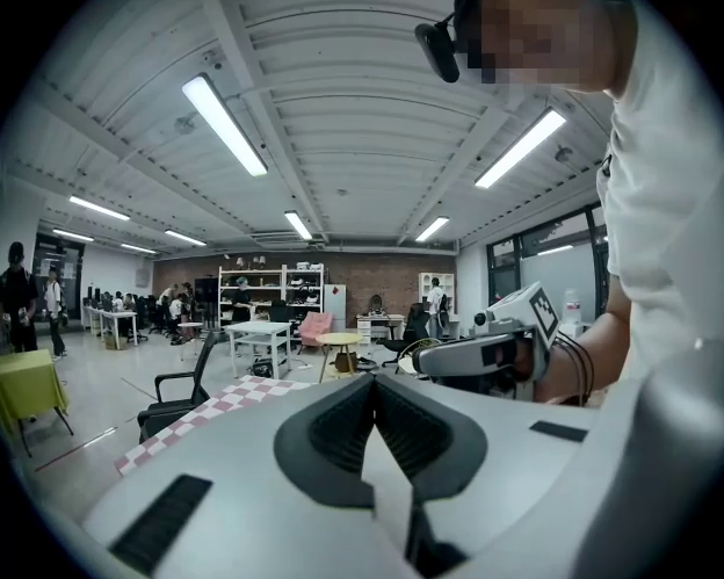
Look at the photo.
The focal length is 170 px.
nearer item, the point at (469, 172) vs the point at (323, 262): the point at (469, 172)
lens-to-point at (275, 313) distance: 12.5 feet
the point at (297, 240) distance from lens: 14.6 feet
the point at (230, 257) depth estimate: 14.7 feet
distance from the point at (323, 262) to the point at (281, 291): 4.5 feet
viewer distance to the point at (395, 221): 12.2 feet
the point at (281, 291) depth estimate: 13.7 feet
